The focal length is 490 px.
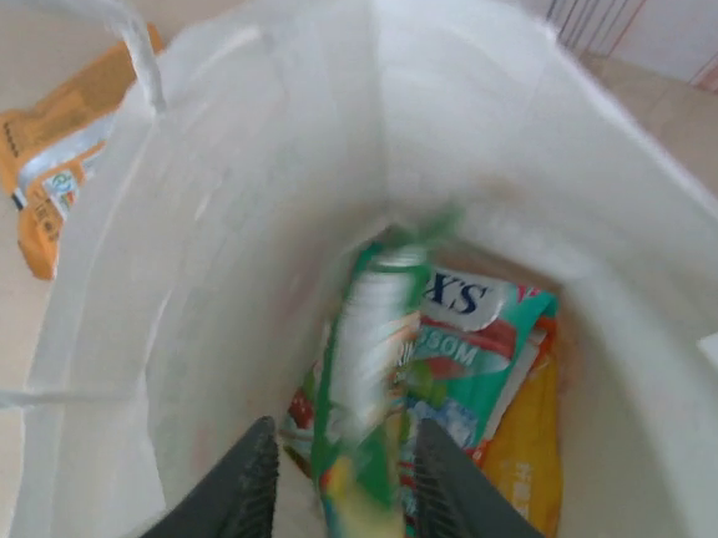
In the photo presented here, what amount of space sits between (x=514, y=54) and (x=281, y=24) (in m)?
0.07

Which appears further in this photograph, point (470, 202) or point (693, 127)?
point (693, 127)

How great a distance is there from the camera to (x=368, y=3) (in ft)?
0.45

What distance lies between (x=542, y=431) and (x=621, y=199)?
0.520ft

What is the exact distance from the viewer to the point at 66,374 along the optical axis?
129mm

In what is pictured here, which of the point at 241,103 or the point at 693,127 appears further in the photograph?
the point at 693,127

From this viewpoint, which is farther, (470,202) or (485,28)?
(470,202)

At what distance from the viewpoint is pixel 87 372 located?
0.446 feet

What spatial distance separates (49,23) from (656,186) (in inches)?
20.65

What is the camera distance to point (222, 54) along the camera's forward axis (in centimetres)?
14.4

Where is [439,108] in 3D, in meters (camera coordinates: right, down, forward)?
(0.028, -0.056, 0.174)

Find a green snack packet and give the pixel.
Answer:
[372,380]

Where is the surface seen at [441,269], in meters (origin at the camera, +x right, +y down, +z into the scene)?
(0.046, 0.000, 0.276)

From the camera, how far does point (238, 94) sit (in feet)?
0.51

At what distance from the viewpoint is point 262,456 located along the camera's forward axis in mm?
88

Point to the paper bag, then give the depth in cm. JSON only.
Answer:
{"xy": [197, 231], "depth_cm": 16.9}

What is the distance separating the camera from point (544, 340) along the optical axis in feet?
0.92

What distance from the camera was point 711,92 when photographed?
15.17 inches

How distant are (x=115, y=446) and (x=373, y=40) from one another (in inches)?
5.78
